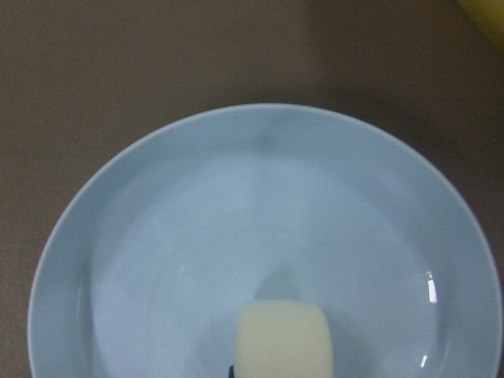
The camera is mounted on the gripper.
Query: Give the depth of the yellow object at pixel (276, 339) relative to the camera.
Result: ~4.4 inches
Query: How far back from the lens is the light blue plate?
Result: ~6.3 inches
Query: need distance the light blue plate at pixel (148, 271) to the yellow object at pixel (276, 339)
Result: ~2.8 inches
